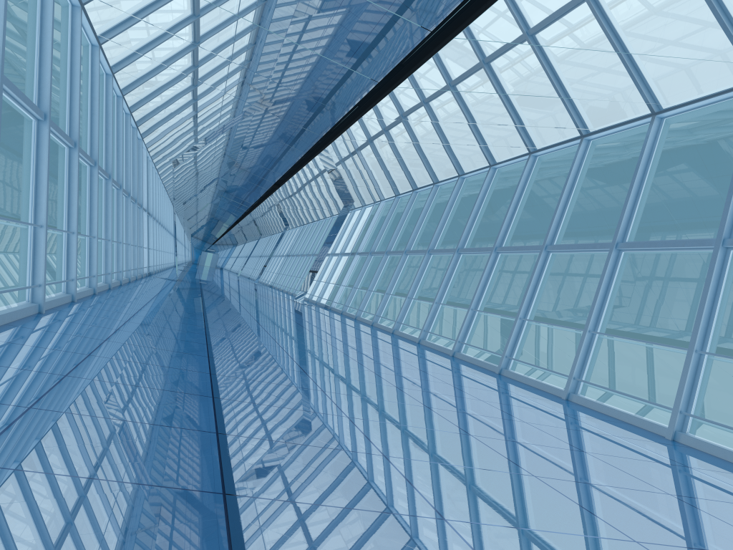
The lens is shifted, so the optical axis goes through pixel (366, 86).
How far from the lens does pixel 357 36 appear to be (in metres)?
7.10

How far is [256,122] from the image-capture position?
12830 millimetres

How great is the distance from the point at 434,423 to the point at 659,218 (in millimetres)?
44167

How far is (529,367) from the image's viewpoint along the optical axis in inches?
1344

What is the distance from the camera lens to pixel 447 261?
33.3m

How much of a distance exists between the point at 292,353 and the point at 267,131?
6105 mm

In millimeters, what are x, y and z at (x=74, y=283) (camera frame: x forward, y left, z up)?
(8904, 4285, -2896)

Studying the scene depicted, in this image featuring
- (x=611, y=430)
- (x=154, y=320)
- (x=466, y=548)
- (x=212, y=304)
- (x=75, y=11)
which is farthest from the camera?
(x=212, y=304)

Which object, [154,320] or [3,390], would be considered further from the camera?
[154,320]

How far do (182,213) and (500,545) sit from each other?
1626 inches

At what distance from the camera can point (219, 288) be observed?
23242 millimetres

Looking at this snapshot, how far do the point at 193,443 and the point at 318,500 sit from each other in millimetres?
842

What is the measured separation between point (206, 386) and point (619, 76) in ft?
19.8

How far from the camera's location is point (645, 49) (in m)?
6.80

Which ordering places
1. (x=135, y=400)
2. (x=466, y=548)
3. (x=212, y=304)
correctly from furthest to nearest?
(x=212, y=304) > (x=135, y=400) > (x=466, y=548)

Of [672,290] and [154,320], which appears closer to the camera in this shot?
[154,320]

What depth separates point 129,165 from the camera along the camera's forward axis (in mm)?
17070

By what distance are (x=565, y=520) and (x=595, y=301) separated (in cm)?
630

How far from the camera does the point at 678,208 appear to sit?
4449 centimetres

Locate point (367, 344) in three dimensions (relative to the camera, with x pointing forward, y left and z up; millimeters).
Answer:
(10980, -19, -4686)

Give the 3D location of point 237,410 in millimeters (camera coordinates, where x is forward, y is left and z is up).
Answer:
(4085, 871, -2187)

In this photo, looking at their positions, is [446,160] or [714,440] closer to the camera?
[446,160]

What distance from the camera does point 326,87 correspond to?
9152 millimetres
